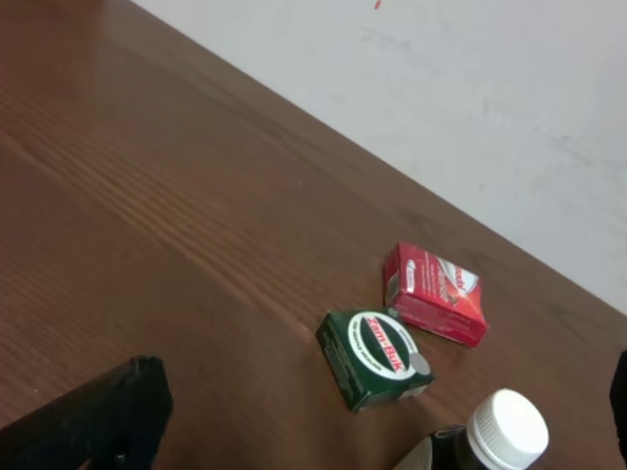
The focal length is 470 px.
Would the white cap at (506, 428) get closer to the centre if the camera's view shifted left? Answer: no
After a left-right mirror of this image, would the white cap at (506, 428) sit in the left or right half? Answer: left
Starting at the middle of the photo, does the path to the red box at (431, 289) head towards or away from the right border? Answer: towards
